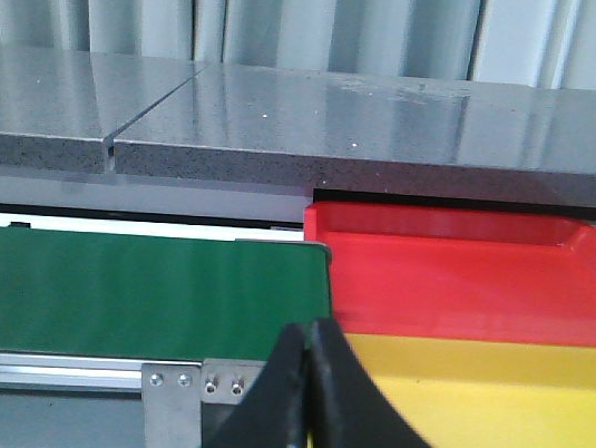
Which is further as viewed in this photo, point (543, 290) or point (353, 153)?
point (353, 153)

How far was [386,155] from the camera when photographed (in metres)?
0.606

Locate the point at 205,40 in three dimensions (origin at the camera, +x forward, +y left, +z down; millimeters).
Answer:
(1172, 197, -391)

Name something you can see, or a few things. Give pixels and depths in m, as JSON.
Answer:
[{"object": "flat yellow tray", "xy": [511, 407], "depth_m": 0.385}, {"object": "flat bright red plastic tray", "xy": [467, 279], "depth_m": 0.549}]

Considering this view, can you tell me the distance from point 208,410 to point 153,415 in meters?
0.032

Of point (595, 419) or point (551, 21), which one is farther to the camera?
point (551, 21)

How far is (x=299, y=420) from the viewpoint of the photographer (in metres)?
0.079

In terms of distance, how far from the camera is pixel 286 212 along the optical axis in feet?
2.068

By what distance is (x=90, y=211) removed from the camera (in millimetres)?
637

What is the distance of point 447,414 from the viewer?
37.7cm

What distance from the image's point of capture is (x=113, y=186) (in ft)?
2.037

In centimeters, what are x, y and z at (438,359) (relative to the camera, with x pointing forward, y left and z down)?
(40.4, -10.3, 9.9)

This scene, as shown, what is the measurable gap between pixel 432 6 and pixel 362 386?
1.191 m

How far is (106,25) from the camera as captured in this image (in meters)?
1.174

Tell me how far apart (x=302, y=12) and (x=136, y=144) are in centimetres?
71.0

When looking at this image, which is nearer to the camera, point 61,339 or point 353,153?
point 61,339

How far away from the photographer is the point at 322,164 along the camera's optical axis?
0.591m

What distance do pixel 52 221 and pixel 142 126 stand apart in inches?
5.74
